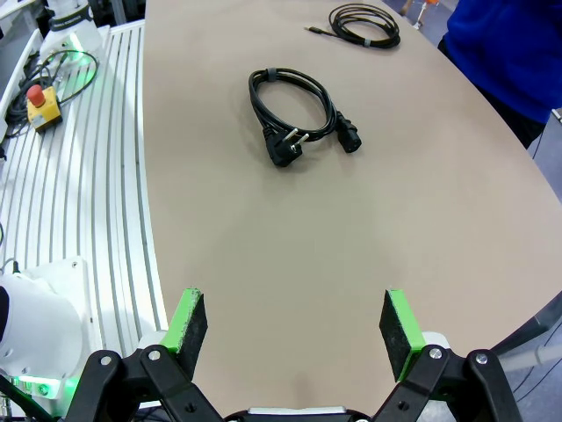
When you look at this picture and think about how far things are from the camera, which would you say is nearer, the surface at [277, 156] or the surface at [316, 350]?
The surface at [316, 350]

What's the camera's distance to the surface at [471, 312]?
11.5 in

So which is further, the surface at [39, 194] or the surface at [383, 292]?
The surface at [39, 194]

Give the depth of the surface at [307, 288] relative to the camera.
11.8 in

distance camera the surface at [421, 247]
12.9 in

